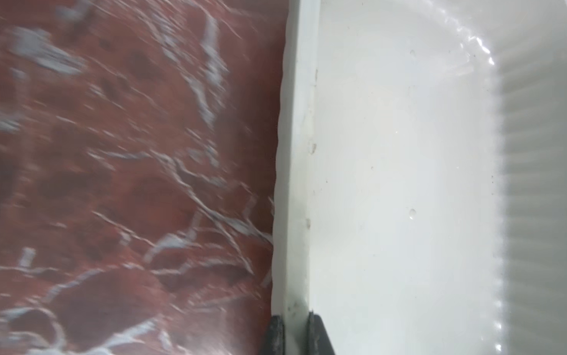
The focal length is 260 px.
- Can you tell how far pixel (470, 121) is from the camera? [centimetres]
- 21.6 centimetres
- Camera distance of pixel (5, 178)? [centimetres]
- 13.4 centimetres
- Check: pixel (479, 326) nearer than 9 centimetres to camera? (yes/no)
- No
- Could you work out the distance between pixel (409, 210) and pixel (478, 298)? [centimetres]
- 10.0 centimetres
